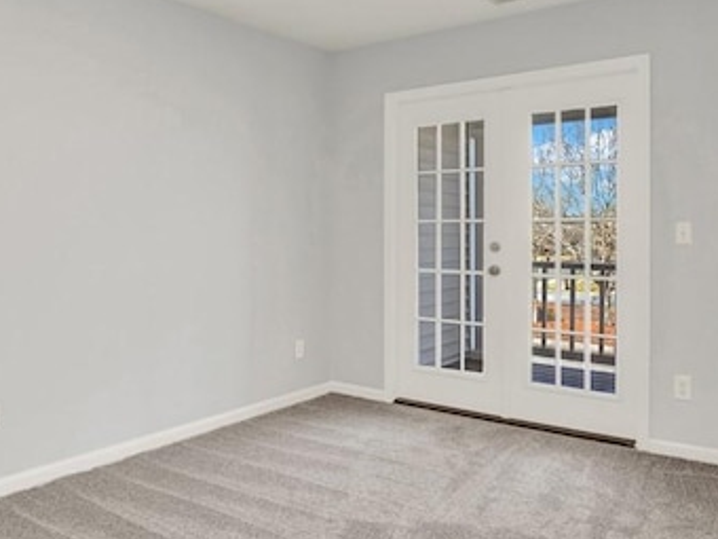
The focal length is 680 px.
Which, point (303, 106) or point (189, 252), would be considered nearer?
point (189, 252)

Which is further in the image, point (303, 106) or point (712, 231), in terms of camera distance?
point (303, 106)

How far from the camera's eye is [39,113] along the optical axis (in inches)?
121

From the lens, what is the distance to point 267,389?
4429 mm

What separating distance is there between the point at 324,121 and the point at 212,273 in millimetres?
1498

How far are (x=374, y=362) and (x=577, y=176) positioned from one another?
6.05 ft

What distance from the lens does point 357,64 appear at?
4725mm

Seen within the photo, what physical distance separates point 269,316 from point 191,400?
79 cm

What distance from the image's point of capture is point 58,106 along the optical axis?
123 inches

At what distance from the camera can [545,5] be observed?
3.85 meters

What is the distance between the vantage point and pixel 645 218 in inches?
147

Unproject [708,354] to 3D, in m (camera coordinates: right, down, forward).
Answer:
(1.78, 0.42, 3.59)

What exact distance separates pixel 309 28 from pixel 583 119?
1.79 meters

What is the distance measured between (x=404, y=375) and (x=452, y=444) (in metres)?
0.93

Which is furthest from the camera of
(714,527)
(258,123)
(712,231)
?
(258,123)

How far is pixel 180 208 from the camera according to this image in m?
3.78

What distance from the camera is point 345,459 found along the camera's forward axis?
11.6 ft

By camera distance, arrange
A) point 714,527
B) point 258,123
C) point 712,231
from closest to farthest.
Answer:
point 714,527 → point 712,231 → point 258,123

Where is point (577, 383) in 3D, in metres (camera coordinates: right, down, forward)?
(1.26, 0.65, 4.04)

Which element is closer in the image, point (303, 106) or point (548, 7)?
point (548, 7)

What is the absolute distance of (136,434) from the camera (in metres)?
3.60

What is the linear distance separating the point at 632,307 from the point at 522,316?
65cm

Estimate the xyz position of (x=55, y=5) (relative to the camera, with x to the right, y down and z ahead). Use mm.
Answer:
(-1460, -1271, 3098)
